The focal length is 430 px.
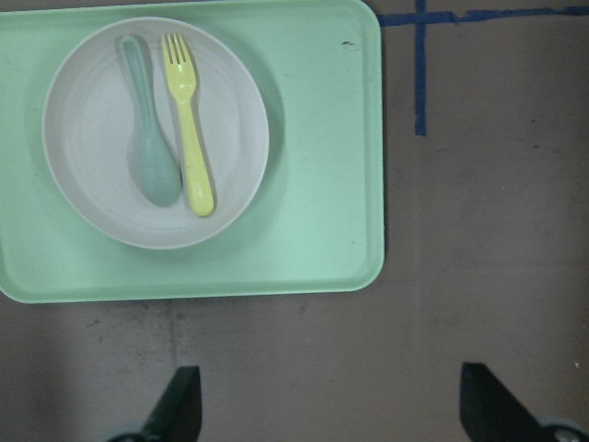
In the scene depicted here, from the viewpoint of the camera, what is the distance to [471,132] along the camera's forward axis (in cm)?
40.0

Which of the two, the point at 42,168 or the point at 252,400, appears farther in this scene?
the point at 252,400

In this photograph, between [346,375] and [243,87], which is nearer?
[243,87]

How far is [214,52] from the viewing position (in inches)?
14.56

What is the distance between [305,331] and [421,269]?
0.432 feet

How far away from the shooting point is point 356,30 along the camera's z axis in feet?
1.253

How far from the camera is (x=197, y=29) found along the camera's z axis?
356 mm

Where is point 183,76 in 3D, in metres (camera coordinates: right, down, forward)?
(-0.099, -0.128, 0.377)

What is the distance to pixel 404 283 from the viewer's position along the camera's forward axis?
426mm

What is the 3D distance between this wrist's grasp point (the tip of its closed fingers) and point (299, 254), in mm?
260

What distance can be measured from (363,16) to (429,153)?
137 millimetres

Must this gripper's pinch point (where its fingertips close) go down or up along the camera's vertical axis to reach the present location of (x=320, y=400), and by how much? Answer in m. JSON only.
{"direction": "down", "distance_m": 0.129}

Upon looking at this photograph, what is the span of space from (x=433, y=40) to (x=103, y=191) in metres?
0.333

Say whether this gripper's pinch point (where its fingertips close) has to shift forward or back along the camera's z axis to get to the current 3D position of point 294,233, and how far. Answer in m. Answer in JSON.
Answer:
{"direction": "forward", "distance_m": 0.254}

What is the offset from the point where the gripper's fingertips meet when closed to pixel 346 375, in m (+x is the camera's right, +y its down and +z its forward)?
(0.040, 0.101, 0.282)

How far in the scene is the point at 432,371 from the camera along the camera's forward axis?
0.444m

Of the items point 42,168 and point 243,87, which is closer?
point 243,87

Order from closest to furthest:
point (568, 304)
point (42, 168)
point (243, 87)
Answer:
point (243, 87)
point (42, 168)
point (568, 304)

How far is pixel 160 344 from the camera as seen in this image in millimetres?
433

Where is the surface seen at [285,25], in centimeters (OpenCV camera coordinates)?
(-0.9, -17.6, 38.0)

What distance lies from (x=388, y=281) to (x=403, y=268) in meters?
0.019

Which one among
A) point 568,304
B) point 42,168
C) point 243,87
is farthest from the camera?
point 568,304

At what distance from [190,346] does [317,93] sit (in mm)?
279

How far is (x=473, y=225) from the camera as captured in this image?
416mm

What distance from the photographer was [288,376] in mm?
442

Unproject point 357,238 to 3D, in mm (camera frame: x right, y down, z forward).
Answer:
(60, 15, 416)

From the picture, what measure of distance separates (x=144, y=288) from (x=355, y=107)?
0.880 feet
